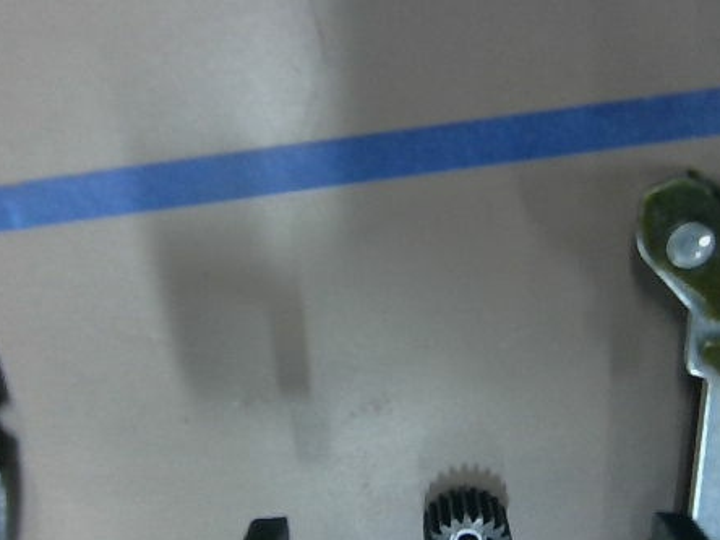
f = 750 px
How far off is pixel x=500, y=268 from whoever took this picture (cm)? roughly 16.6 centimeters
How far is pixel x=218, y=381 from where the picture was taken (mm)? roughly 178 millimeters
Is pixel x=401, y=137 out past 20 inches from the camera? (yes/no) no
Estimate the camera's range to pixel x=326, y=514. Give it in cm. roughly 19.1 centimeters
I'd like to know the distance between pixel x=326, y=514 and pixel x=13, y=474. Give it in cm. roughly 7.7 centimeters
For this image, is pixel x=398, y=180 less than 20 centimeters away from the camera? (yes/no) yes
